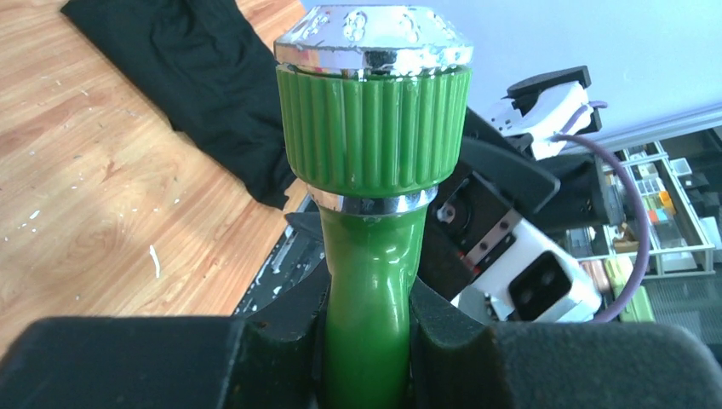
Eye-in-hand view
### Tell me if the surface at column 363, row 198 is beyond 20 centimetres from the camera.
No.

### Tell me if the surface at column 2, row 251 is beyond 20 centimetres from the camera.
Yes.

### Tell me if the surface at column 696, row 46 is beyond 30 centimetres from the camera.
Yes.

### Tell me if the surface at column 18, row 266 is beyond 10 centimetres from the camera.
Yes.

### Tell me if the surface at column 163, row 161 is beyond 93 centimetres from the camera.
No.

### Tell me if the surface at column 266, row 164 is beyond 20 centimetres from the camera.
Yes.

